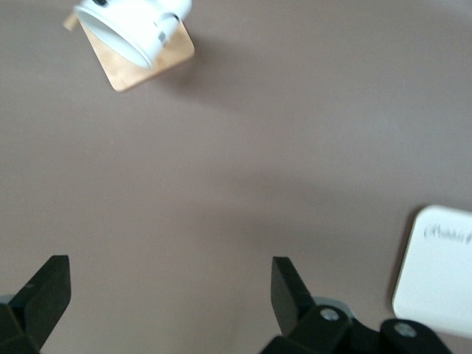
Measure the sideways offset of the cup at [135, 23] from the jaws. 0.04 meters to the left.
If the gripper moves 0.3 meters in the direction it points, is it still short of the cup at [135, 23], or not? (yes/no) No.
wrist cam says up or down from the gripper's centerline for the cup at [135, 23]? Up.
